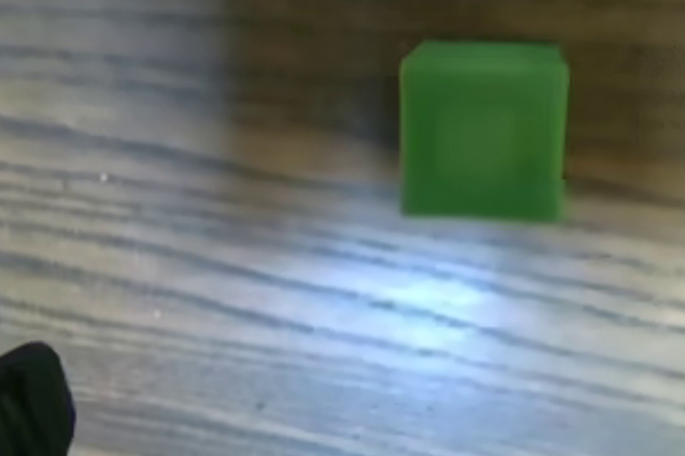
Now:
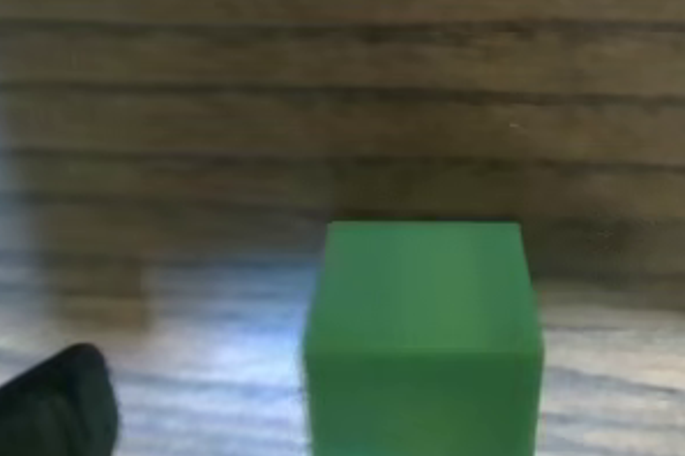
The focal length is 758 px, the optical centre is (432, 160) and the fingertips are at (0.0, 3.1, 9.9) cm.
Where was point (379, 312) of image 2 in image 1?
[455, 60]
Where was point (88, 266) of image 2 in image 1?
[250, 74]
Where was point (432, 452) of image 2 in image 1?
[489, 164]
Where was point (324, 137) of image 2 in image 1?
out of view
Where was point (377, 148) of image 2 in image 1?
out of view
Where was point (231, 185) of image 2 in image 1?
[354, 13]
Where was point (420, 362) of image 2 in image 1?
[482, 82]
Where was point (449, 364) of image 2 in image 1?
[501, 82]
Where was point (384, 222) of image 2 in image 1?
[458, 39]
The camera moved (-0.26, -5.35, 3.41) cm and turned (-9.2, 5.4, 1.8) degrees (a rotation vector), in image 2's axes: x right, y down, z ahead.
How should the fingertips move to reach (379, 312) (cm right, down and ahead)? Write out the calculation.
Same point in image 1: (455, 60)
Lens distortion: small
Corrected for the turn = (455, 60) rotated by (9.2, -5.4, -1.8) degrees = (378, -68)
Shift in y = -68 - 312 = -380 px
Pixels from centre = -68 - 160 = -228 px
Depth = (focal length × move down - pixels from centre × move ahead) / shift = (758 × (-5.35) - (-228) × 3.41) / (-380) = (-4055.3 - (-777.48)) / (-380) = -3277.82 / (-380) = 8.6 cm
Right of the camera = (x - centre x) × depth / focal length = (379 - 432) × 8.6 / 758 = -0.6 cm
Down from the camera = (y - centre y) × depth / focal length = (312 - 160) × 8.6 / 758 = 1.7 cm
From the fingertips = (right, down, depth) - fingertips = (-0.6, 1.7, 8.6) - (0.0, 3.1, 9.9) = (-0.6, -1.4, -1.3) cm
Between the fingers? maybe
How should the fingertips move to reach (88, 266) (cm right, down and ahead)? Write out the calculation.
Same point in image 1: (250, 74)
Lens distortion: small
Corrected for the turn = (250, 74) rotated by (9.2, -5.4, -1.8) degrees = (160, -50)
Shift in y = -50 - 266 = -316 px
Pixels from centre = -50 - 160 = -210 px
Depth = (focal length × move down - pixels from centre × move ahead) / shift = (758 × (-5.35) - (-210) × 3.41) / (-316) = (-4055.3 - (-716.1)) / (-316) = -3339.2 / (-316) = 10.6 cm
Right of the camera = (x - centre x) × depth / focal length = (88 - 432) × 10.6 / 758 = -4.8 cm
Down from the camera = (y - centre y) × depth / focal length = (266 - 160) × 10.6 / 758 = 1.5 cm
From the fingertips = (right, down, depth) - fingertips = (-4.8, 1.5, 10.6) - (0.0, 3.1, 9.9) = (-4.8, -1.6, 0.7) cm
Between the fingers? maybe
